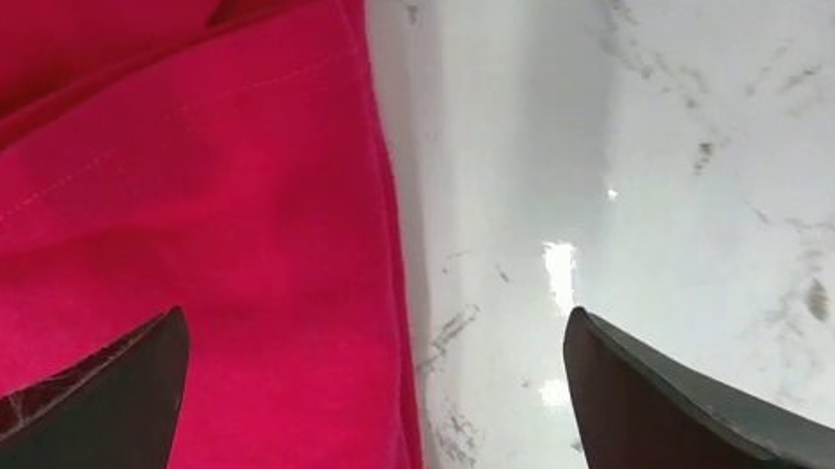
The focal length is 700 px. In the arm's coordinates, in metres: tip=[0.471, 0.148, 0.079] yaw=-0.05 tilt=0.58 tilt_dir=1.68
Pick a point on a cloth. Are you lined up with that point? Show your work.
Cloth: pixel (98, 116)
Spot straight below the gripper: (390, 266)
Offset right in the picture ≈ -0.073 m
Offset up in the picture ≈ 0.041 m
Picture right, in the arm's axes = (cos(yaw), sin(yaw)) = (cos(-0.05), sin(-0.05)) = (0.999, -0.050)
Picture up, in the arm's axes = (-sin(yaw), cos(yaw)) = (0.050, 0.999)
Move = offset right × picture right + offset up × picture up = -0.073 × (0.999, -0.050) + 0.041 × (0.050, 0.999) = (-0.071, 0.045) m
Goal = tip + move = (0.471, 0.148) + (-0.071, 0.045) = (0.400, 0.193) m
Distance to move = √((-0.071)² + 0.045²) = 0.084 m
Lined up (within 0.02 m)? 0.084 ≥ 0.02, so no
